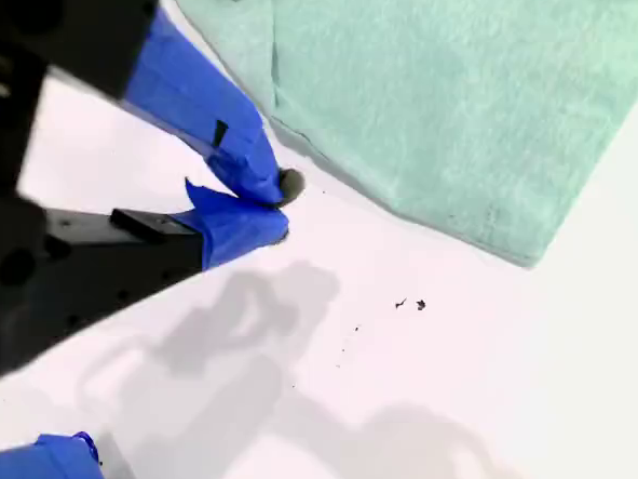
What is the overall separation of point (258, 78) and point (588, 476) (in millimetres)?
199

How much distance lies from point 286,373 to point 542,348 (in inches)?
3.48

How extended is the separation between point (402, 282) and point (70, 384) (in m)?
0.15

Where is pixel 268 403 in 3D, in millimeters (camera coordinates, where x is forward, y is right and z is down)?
(175, -18, 66)

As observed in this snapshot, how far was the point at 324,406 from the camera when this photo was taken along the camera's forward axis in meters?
0.17

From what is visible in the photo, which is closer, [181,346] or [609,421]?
[609,421]

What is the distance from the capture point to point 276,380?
17.5 centimetres

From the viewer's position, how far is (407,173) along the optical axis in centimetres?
17.7

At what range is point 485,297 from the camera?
0.16m

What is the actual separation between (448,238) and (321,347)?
2.52 inches

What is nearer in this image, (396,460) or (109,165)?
(396,460)

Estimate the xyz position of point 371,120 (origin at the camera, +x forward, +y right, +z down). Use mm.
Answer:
(188, 22, -54)

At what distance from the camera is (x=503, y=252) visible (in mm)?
158

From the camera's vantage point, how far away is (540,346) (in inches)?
5.78

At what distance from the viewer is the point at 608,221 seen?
14.9cm

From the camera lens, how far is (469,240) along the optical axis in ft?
0.54

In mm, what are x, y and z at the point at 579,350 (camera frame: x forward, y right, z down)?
(143, 81, 38)

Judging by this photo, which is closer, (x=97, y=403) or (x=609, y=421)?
(x=609, y=421)

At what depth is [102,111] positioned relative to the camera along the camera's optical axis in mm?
241

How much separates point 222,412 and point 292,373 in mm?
31

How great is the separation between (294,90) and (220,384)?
136 mm
